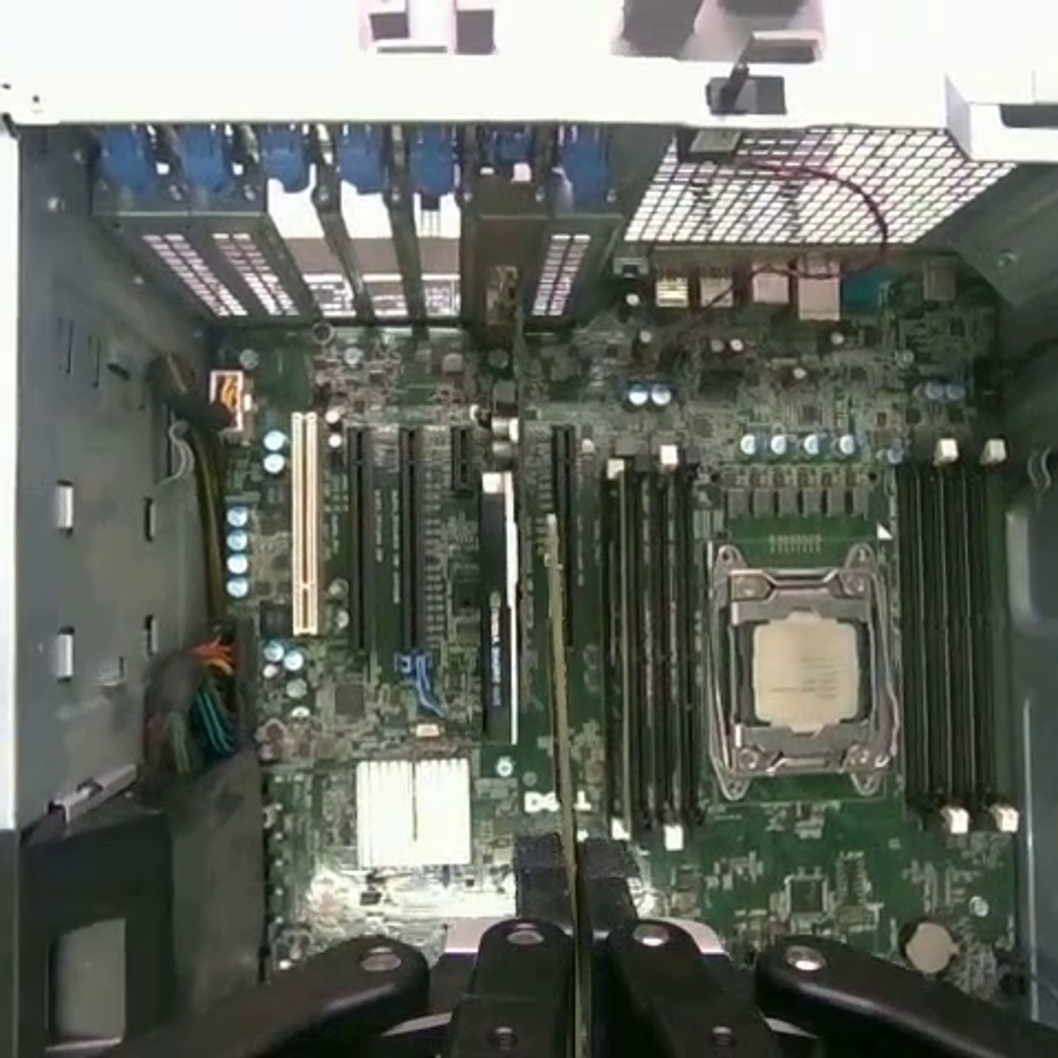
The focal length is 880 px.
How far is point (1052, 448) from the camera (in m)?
0.338
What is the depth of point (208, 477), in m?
0.336
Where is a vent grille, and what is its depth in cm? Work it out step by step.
Position in the image: (918, 175)
Endpoints: (651, 187), (990, 187)
Apparent span = 990 - 651 = 339 px
Actual span ≈ 11.1 cm
Distance = focal length · actual span / apparent span = 880 · 11.1 / 339 = 28.8 cm
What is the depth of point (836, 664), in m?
0.352
